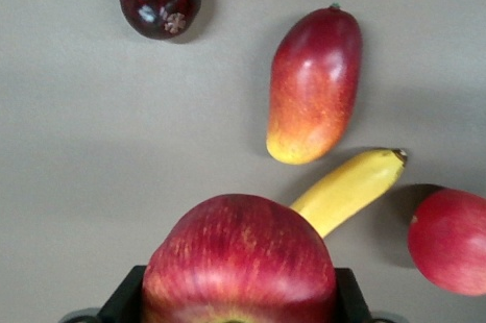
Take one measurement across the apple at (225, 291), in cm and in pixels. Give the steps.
Actual size: about 6.3 cm
Edge pixels: (142, 291), (336, 291)
Size in pixels = 336 - 142 = 194 px
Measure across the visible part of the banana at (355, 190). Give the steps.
Actual size: about 3.7 cm
Edge pixels: (338, 167), (366, 204)
Size in pixels = sqrt((366 - 338)^2 + (204 - 167)^2) = 46 px
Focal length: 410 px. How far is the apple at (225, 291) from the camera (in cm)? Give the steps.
Depth = focal length * actual size / size in pixels = 410 * 6.3 / 194 = 13.3 cm
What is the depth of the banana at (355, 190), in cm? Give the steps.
Depth = focal length * actual size / size in pixels = 410 * 3.7 / 46 = 33.0 cm
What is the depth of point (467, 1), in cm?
31.8
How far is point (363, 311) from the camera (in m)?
0.12
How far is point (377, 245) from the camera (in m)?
0.36
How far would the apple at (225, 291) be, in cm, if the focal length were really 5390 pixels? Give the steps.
Depth = focal length * actual size / size in pixels = 5390 * 6.3 / 194 = 175.0 cm
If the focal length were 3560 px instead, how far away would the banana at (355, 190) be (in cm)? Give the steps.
Depth = focal length * actual size / size in pixels = 3560 * 3.7 / 46 = 286.3 cm
